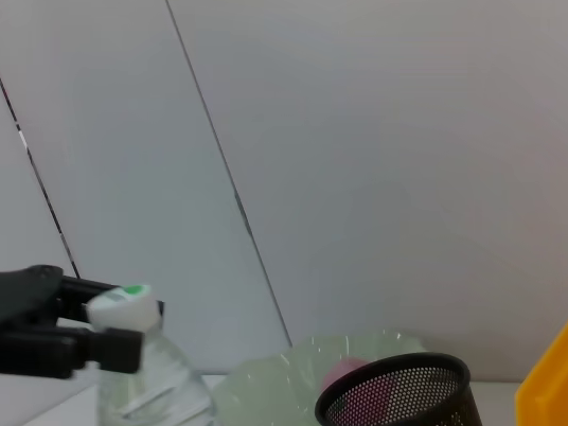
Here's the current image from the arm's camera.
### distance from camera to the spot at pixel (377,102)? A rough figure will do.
21 inches

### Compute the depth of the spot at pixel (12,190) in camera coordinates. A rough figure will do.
36 inches

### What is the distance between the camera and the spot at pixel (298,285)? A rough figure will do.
26 inches

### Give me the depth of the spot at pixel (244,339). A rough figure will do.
30 inches

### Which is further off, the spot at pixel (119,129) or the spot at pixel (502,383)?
The spot at pixel (119,129)

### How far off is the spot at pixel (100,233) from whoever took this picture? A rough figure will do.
35 inches

